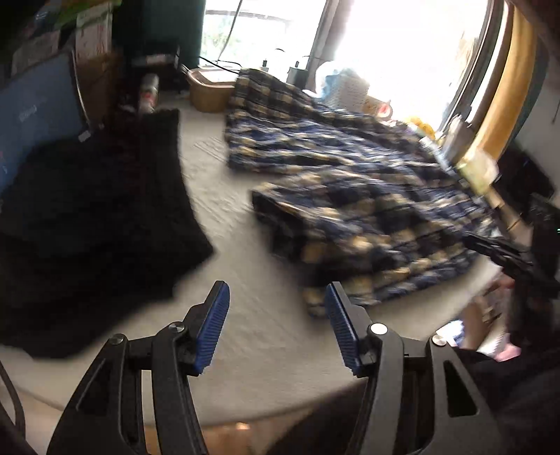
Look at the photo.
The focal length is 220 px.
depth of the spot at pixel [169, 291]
13.6 centimetres
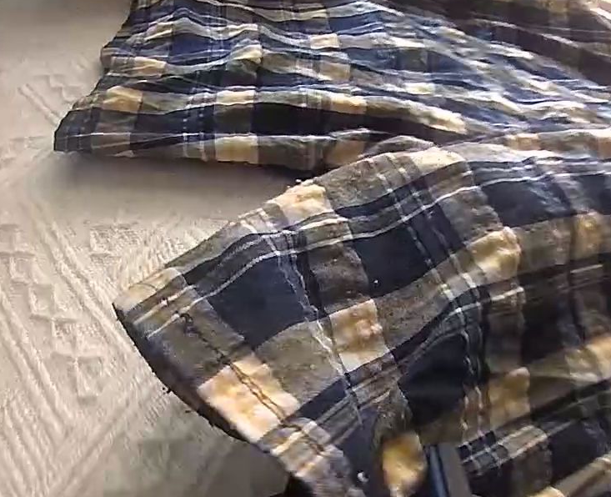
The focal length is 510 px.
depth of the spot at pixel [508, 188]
15.7 centimetres
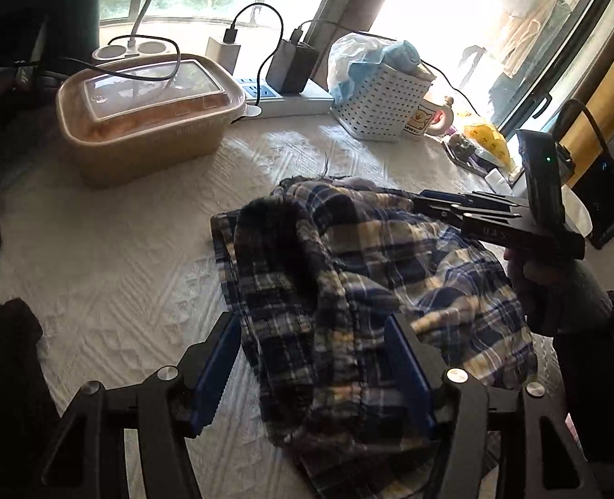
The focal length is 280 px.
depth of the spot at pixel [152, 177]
20.9 centimetres
